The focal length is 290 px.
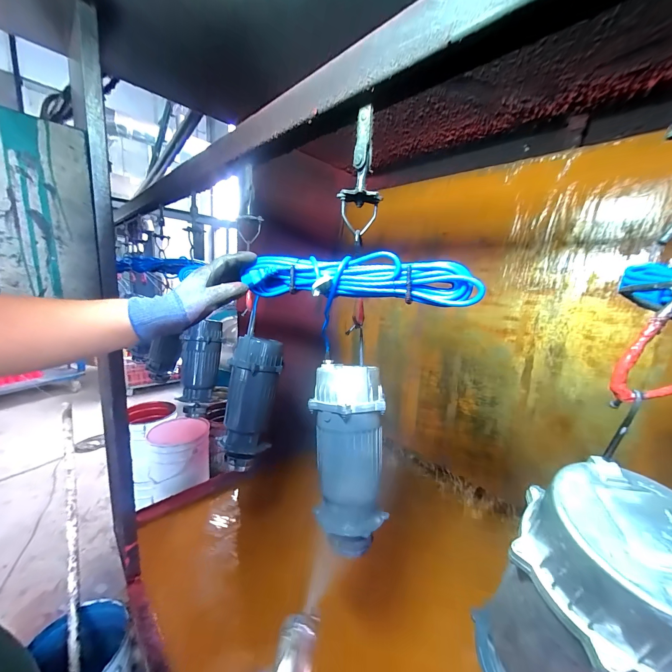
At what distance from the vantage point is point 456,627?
927 millimetres

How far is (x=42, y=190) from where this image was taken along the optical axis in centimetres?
67.2

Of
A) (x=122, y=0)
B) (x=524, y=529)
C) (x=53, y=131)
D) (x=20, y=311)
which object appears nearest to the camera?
(x=524, y=529)

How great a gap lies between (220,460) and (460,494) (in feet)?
4.216

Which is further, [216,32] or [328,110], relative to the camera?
[216,32]

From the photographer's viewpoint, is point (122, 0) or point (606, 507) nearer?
point (606, 507)

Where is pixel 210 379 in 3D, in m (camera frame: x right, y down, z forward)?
(-0.482, 0.165, 1.130)

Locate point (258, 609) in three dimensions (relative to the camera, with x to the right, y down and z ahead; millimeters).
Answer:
(-268, 942, 1016)

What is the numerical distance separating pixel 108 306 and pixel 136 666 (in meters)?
1.572

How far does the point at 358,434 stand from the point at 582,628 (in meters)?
0.368

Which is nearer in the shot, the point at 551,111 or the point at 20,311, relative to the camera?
the point at 20,311

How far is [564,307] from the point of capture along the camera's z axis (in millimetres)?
925

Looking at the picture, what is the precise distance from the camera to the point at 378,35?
428 millimetres

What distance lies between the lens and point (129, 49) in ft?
2.933

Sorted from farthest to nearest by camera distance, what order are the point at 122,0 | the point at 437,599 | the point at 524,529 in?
1. the point at 437,599
2. the point at 122,0
3. the point at 524,529

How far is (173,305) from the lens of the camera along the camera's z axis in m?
0.419

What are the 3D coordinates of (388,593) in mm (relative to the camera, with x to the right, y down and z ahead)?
(180, 881, 1008)

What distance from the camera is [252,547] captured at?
1.190 metres

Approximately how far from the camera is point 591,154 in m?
0.841

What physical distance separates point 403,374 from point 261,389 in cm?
77.3

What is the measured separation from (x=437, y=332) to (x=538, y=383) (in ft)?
1.288

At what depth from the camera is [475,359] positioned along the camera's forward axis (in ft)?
3.726

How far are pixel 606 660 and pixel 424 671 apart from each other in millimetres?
919
